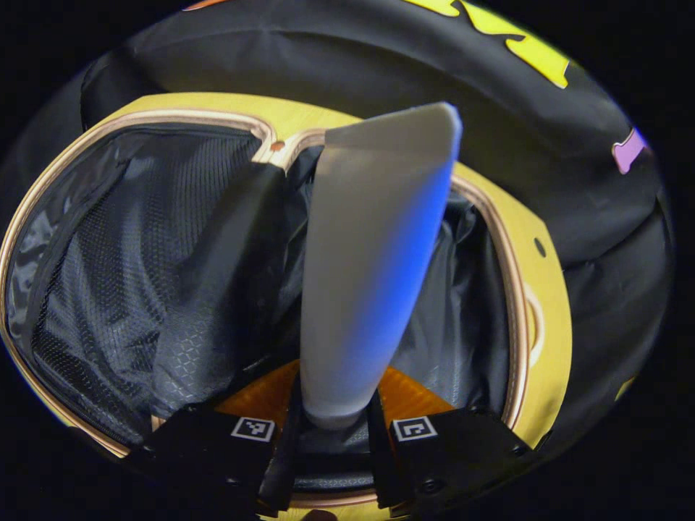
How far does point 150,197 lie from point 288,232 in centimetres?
10.9

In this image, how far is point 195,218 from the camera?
11.3cm

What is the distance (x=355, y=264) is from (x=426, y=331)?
16.1 centimetres

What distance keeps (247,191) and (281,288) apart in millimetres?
73

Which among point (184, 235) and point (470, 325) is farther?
point (470, 325)

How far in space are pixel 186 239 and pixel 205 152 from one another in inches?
3.58

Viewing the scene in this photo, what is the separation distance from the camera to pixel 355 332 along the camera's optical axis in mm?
64

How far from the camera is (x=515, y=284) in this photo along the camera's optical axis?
16.2 cm

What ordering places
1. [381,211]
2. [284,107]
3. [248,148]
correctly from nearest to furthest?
[381,211] < [248,148] < [284,107]

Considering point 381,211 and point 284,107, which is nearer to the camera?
point 381,211

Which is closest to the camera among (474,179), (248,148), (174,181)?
(174,181)

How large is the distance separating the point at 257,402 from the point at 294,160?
17.4 centimetres

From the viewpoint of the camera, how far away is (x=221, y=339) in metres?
0.09

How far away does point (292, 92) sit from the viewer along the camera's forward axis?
274mm

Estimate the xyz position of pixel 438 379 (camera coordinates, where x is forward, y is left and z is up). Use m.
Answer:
(0.168, -0.082, -0.120)

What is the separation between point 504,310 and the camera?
0.17 metres

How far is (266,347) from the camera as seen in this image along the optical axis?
0.12 metres

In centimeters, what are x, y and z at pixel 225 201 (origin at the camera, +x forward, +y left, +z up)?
(11.0, 6.7, 3.7)

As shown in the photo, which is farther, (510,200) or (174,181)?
(510,200)

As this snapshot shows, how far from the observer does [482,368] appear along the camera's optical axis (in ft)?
0.53

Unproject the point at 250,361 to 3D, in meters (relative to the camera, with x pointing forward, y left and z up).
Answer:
(0.110, 0.055, -0.065)

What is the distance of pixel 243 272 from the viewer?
0.331 ft
